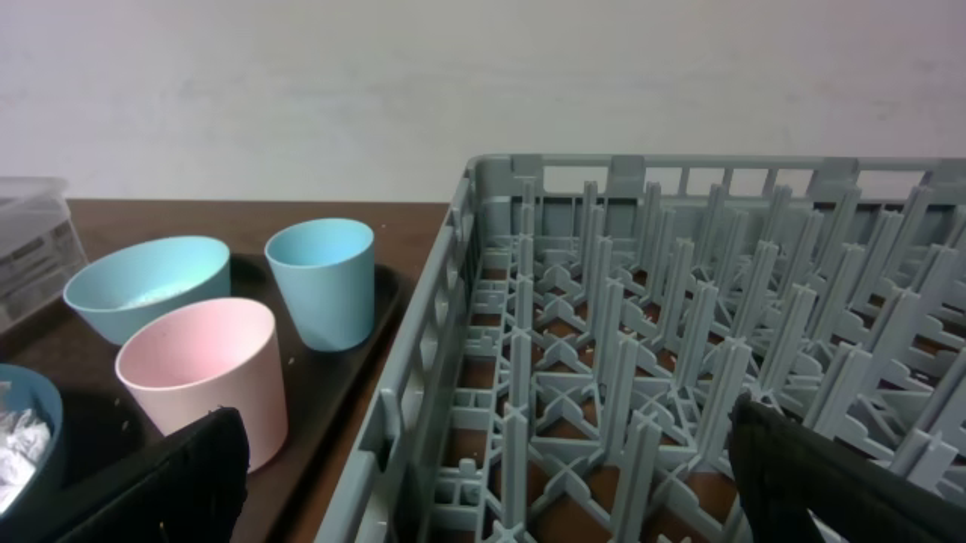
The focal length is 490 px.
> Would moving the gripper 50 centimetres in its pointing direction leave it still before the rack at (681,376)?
no
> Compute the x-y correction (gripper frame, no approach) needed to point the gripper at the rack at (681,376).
right 0.129 metres; down 0.122 metres
